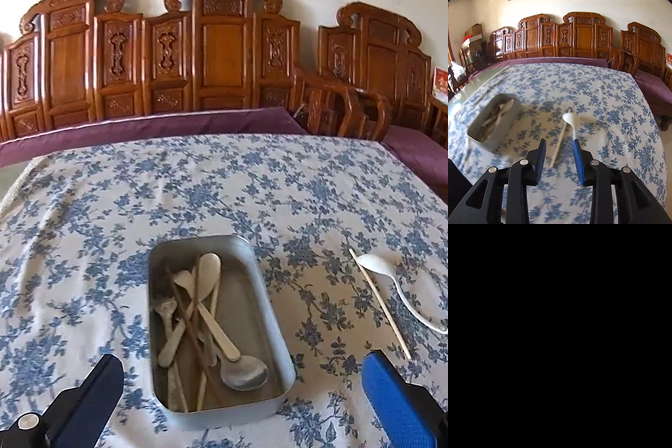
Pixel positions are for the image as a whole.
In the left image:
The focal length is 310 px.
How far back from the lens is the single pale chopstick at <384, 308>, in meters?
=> 0.35
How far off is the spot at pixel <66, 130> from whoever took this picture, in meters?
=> 1.22
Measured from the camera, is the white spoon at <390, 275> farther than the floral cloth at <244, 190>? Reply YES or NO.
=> NO
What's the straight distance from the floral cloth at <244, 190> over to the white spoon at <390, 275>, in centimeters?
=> 30
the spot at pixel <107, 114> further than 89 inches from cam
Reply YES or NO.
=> NO
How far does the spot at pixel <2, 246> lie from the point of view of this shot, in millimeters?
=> 438
